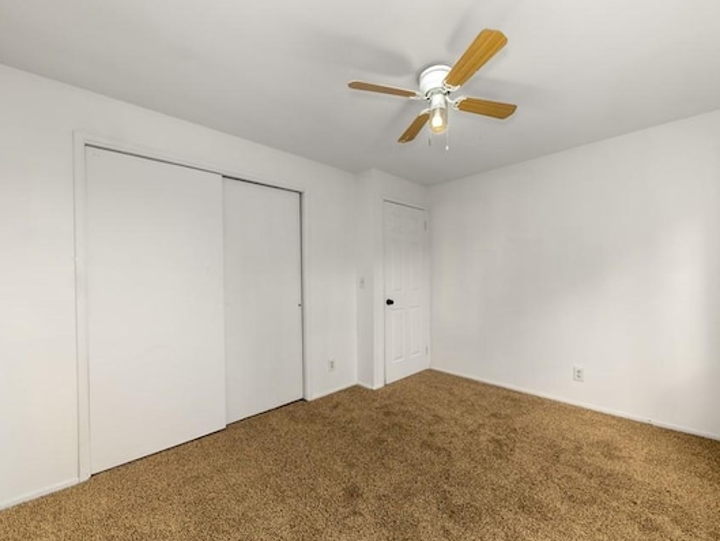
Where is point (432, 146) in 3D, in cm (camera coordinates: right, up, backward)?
(67, 111, -284)

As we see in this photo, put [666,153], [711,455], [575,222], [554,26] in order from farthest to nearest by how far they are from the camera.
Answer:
[575,222] > [666,153] > [711,455] > [554,26]

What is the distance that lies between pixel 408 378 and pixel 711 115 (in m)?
3.42

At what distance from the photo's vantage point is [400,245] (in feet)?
12.2

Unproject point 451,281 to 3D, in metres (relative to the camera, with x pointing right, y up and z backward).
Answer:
(1.12, -0.13, -3.76)

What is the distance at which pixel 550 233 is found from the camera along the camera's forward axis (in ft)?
9.59

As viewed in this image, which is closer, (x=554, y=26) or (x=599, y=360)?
(x=554, y=26)

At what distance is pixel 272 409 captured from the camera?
2.97 meters

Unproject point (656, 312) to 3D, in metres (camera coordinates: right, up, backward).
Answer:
(2.33, -0.33, -2.29)

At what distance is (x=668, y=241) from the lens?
2.24 m

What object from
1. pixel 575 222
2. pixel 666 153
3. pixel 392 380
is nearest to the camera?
pixel 666 153

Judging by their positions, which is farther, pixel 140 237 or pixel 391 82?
pixel 140 237

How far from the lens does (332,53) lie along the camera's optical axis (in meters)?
1.67

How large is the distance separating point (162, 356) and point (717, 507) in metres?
3.36

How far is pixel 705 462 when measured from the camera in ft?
5.89

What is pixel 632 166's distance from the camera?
2429mm

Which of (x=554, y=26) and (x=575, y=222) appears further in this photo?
(x=575, y=222)

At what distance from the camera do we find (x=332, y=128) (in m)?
2.51

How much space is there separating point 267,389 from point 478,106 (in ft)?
8.99

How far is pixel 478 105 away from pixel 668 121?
185 centimetres

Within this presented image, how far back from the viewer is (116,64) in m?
1.87

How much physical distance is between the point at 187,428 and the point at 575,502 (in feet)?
8.31

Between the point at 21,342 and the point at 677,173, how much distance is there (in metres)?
4.37
